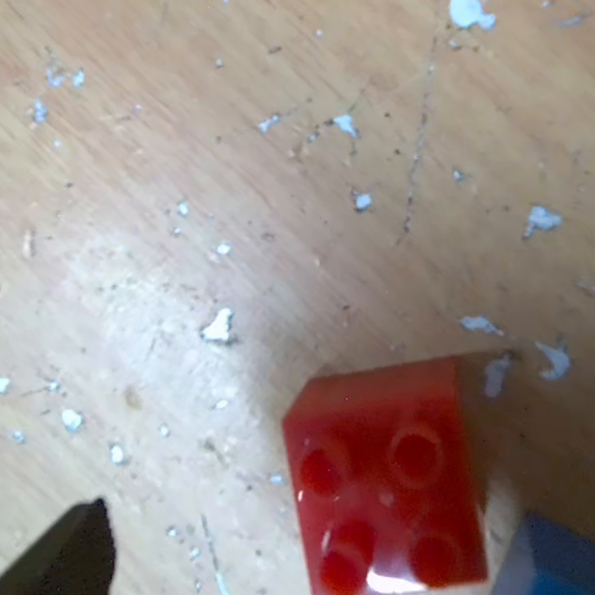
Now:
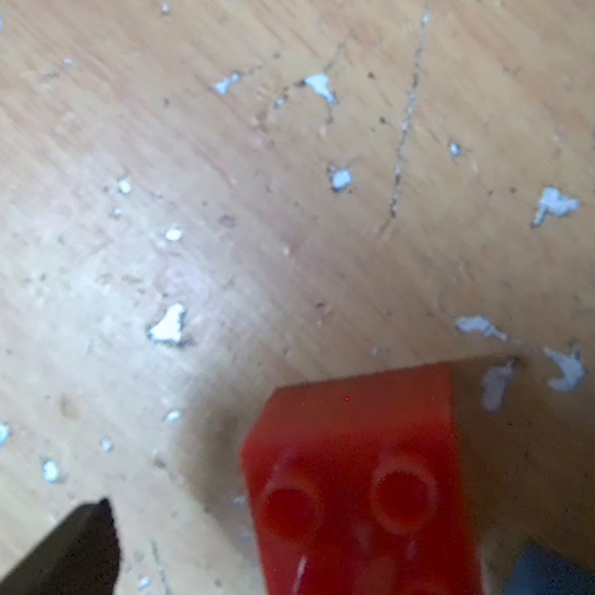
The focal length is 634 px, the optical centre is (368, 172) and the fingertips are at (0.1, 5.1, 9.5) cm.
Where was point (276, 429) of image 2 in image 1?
[309, 411]
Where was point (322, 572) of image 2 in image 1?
[349, 526]
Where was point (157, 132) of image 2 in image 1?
[210, 163]
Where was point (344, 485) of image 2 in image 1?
[367, 451]
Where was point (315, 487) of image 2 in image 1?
[344, 452]
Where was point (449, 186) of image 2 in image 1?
[453, 206]
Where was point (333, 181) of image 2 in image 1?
[356, 203]
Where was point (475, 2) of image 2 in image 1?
[472, 54]
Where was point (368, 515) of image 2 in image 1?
[387, 475]
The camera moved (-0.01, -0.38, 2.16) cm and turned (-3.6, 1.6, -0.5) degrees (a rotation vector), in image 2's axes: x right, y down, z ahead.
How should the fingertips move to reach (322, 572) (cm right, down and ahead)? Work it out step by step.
Match in image 1: (349, 526)
Lens distortion: small
With the camera's turn undone = (349, 526) rotated by (3.6, -1.6, 0.5) degrees = (329, 476)
Disparity in y = 476 - 572 = -96 px
Pixels from centre = 476 - 172 = 304 px
Depth = (focal length * move down - pixels from centre * move ahead) / disparity = (634 * (-0.38) - 304 * 2.16) / (-96) = (-240.92 - 656.64) / (-96) = -897.56 / (-96) = 9.3 cm
Right of the camera ~ -0.7 cm
Down from the camera ~ 5.5 cm
From the fingertips = (right, down, depth) - fingertips = (-0.7, 5.5, 9.3) - (0.1, 5.1, 9.5) = (-0.8, 0.4, -0.2) cm
Between the fingers? yes
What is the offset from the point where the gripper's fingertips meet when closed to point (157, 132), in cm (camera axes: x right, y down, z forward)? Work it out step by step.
Match in image 1: (210, 163)
Lens distortion: small
With the camera's turn undone = (210, 163) rotated by (3.6, -1.6, 0.5) degrees = (191, 121)
Disparity in x = 191 - 157 = 34 px
Pixels from centre = 191 - 368 = -177 px
Depth = (focal length * move right - pixels from centre * move ahead) / disparity = (634 * (-0.01) - (-177) * 2.16) / 34 = (-6.34 - (-382.32)) / 34 = 375.98 / 34 = 11.1 cm
Right of the camera = (x - centre x) * depth / focal length = (157 - 368) * 11.1 / 634 = -3.7 cm
Down from the camera = (y - centre y) * depth / focal length = (132 - 172) * 11.1 / 634 = -0.7 cm
From the fingertips = (right, down, depth) - fingertips = (-3.7, -0.7, 11.1) - (0.1, 5.1, 9.5) = (-3.8, -5.8, 1.6) cm
Between the fingers? no
